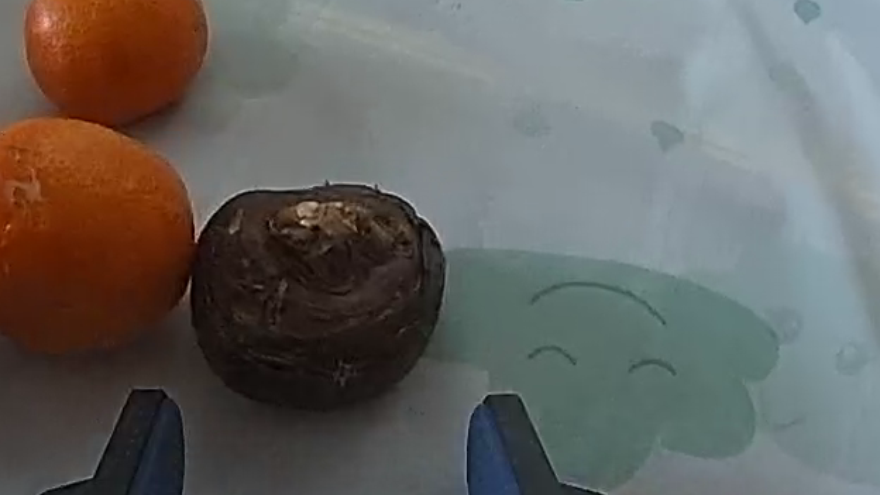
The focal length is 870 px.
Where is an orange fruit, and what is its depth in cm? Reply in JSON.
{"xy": [69, 230], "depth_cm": 12.1}
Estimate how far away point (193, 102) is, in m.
0.182
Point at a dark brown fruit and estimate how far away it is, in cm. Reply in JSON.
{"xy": [312, 288], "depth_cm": 12.7}
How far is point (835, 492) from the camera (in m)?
0.120
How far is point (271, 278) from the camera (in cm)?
12.8
